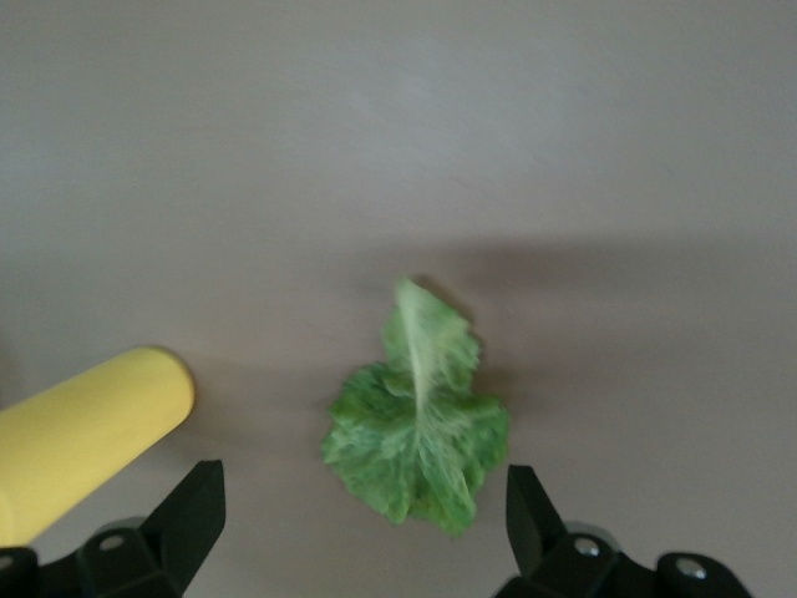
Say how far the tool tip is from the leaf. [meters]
roughly 0.148 m

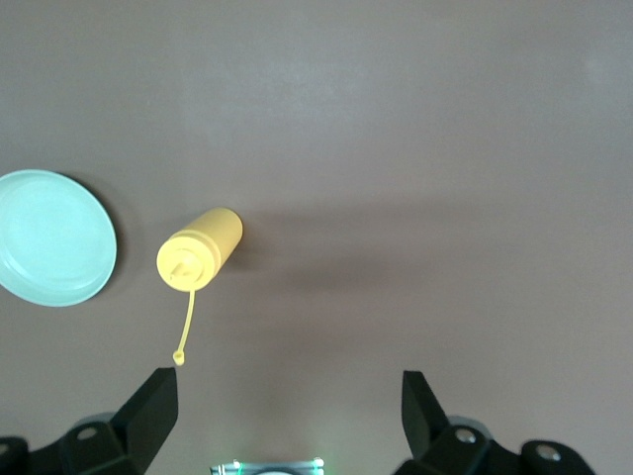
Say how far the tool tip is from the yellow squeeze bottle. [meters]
roughly 0.265 m

